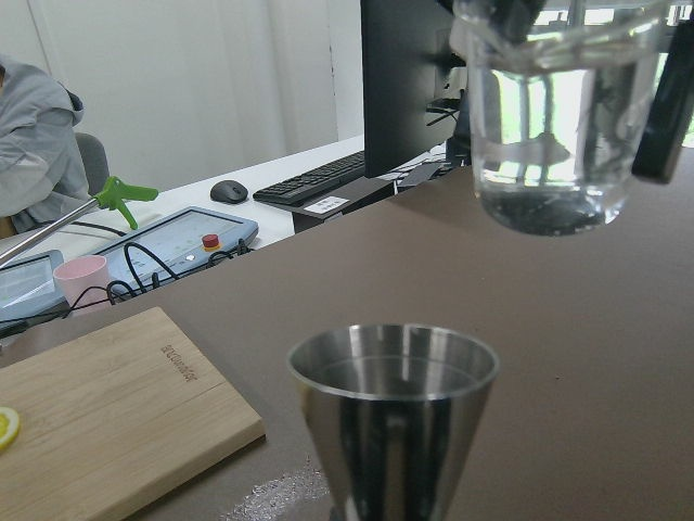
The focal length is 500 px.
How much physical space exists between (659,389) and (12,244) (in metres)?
1.180

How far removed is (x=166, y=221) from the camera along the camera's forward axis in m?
1.076

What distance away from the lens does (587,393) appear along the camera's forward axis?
0.430 meters

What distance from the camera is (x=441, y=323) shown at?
1.758 feet

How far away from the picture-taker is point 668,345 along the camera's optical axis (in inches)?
18.75

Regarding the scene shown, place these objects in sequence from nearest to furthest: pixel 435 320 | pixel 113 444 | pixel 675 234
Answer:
pixel 113 444, pixel 435 320, pixel 675 234

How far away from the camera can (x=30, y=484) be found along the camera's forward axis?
1.201 ft

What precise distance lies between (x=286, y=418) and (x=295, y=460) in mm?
47

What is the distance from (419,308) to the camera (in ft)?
1.851

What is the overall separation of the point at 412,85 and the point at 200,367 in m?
0.661

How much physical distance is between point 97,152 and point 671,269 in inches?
58.50

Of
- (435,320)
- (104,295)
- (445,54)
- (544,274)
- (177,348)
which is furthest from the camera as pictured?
(445,54)

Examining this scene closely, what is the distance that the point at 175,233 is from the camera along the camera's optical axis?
1007 millimetres

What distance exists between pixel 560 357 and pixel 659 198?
0.471m

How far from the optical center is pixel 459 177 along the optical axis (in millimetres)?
956

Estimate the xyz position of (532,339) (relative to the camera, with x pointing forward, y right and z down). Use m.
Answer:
(0.502, 0.184, 0.075)

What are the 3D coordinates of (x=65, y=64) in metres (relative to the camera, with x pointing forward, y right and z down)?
(2.163, -1.213, -0.856)

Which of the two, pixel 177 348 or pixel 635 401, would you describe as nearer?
pixel 635 401

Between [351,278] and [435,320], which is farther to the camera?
[351,278]

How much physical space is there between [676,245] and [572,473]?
428 millimetres

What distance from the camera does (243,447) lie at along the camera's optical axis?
405 millimetres

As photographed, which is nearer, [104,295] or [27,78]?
[104,295]

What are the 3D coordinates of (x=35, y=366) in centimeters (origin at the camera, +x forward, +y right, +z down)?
(49.4, -30.7, 10.1)
